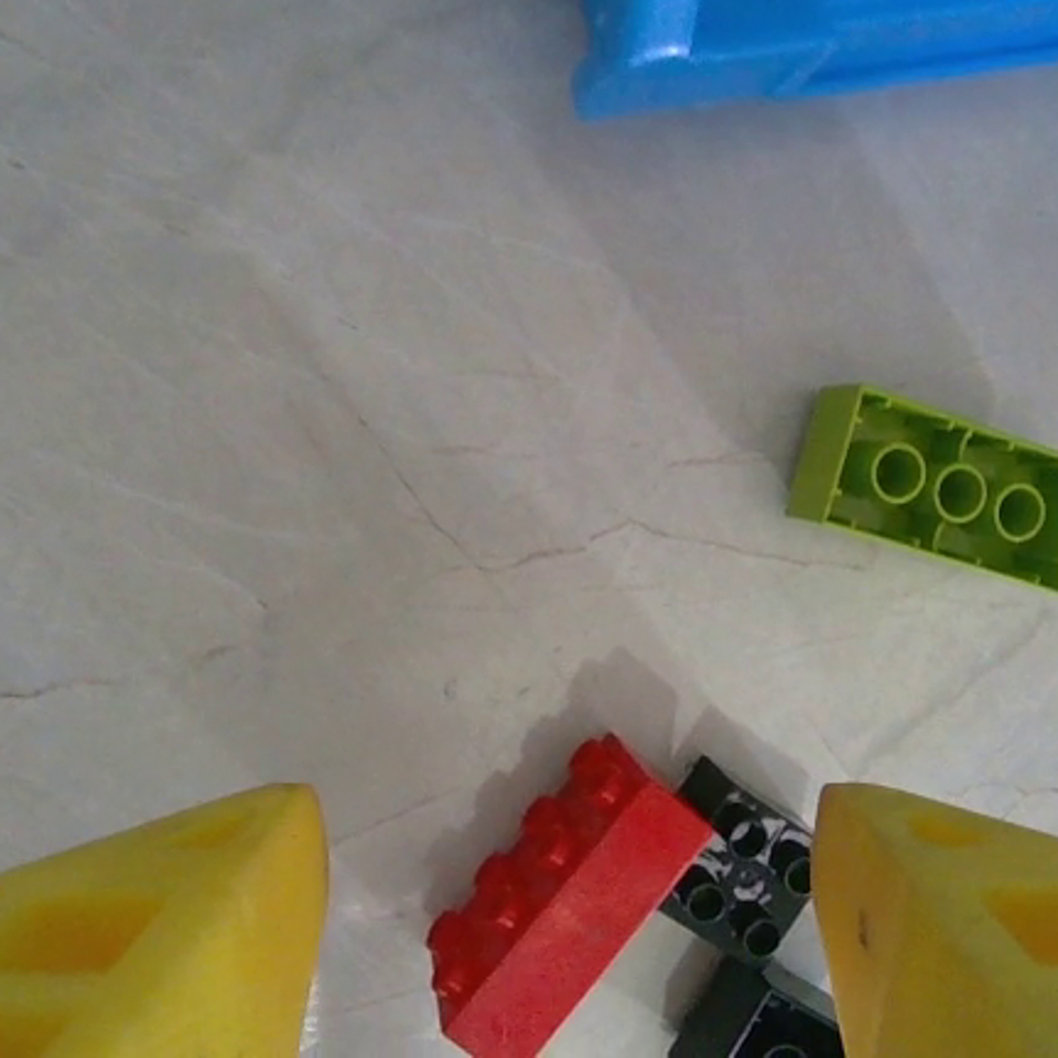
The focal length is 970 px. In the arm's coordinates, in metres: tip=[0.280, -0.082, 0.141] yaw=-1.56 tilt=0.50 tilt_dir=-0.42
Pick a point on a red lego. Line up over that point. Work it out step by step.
Red lego: pixel (551, 911)
Where the gripper would land: (440, 632)
Offset right in the image: about 0.018 m
Offset up in the image: about -0.051 m
Image right, in the arm's axes = (cos(yaw), sin(yaw)) = (cos(-1.56), sin(-1.56)) = (0.011, -1.000)
Image up, in the arm's axes = (-sin(yaw), cos(yaw)) = (1.000, 0.011)
Move = offset right * image right + offset up * image up = 0.018 * (0.011, -1.000) + (-0.051) * (1.000, 0.011) = (-0.051, -0.019) m
Target = tip + move = (0.280, -0.082) + (-0.051, -0.019) = (0.229, -0.101) m
Distance to move = sqrt((-0.051)^2 + (-0.019)^2) = 0.054 m
Lined up before moving (within 0.02 m)? 0.054 >= 0.02, so no
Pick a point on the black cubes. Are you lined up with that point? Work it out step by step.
Black cubes: pixel (747, 867)
Where the gripper would land: (440, 632)
Offset right in the image: about 0.065 m
Offset up in the image: about -0.053 m
Image right, in the arm's axes = (cos(yaw), sin(yaw)) = (cos(-1.56), sin(-1.56)) = (0.011, -1.000)
Image up, in the arm's axes = (-sin(yaw), cos(yaw)) = (1.000, 0.011)
Move = offset right * image right + offset up * image up = 0.065 * (0.011, -1.000) + (-0.053) * (1.000, 0.011) = (-0.052, -0.066) m
Target = tip + move = (0.280, -0.082) + (-0.052, -0.066) = (0.228, -0.148) m
Distance to move = sqrt((-0.052)^2 + (-0.066)^2) = 0.084 m
Lined up (within 0.02 m)? 0.084 >= 0.02, so no
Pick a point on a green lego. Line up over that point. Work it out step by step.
Green lego: pixel (943, 487)
Where the gripper would land: (440, 632)
Offset right in the image: about 0.114 m
Offset up in the image: about 0.031 m
Image right, in the arm's axes = (cos(yaw), sin(yaw)) = (cos(-1.56), sin(-1.56)) = (0.011, -1.000)
Image up, in the arm's axes = (-sin(yaw), cos(yaw)) = (1.000, 0.011)
Move = offset right * image right + offset up * image up = 0.114 * (0.011, -1.000) + 0.031 * (1.000, 0.011) = (0.032, -0.114) m
Target = tip + move = (0.280, -0.082) + (0.032, -0.114) = (0.312, -0.196) m
Distance to move = sqrt(0.032^2 + (-0.114)^2) = 0.118 m
Lined up before moving (within 0.02 m)? 0.118 >= 0.02, so no
